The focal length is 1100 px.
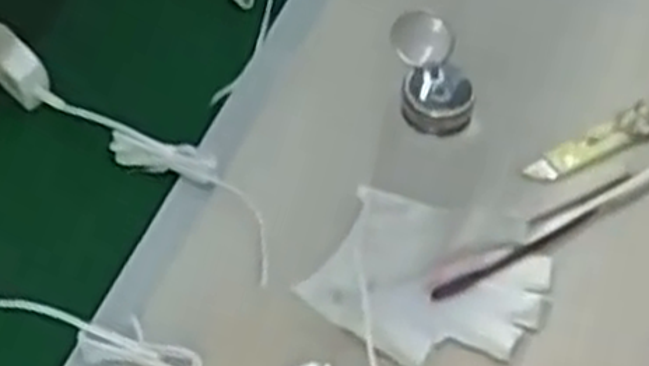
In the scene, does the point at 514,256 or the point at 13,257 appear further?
the point at 13,257

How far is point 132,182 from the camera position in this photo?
29.11 inches

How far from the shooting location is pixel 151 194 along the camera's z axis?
737mm

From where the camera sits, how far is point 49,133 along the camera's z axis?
0.76 meters

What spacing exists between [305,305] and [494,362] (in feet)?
0.38

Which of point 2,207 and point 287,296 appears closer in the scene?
point 287,296

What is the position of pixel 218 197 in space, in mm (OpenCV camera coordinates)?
(-69, 9, 714)

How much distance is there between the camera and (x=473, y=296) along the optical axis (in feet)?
2.20

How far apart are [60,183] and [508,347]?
0.32 m

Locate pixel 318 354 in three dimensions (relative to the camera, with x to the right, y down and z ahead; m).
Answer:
(-0.004, 0.103, 0.669)

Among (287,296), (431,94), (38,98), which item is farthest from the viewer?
(38,98)

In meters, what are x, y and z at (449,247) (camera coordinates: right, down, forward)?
(0.076, 0.039, 0.676)

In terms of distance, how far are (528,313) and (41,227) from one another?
33.9 centimetres

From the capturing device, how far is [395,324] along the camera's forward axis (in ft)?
2.13

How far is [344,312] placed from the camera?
672 millimetres

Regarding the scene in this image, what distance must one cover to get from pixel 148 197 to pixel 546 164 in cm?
26.5

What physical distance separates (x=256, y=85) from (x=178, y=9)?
15.4cm

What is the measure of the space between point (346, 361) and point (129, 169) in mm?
198

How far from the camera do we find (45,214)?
76.7 centimetres

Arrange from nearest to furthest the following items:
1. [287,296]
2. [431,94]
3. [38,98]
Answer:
[431,94], [287,296], [38,98]

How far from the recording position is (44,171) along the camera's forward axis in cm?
76.3

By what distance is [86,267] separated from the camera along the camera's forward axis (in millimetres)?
762

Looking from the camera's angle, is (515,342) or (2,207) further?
(2,207)
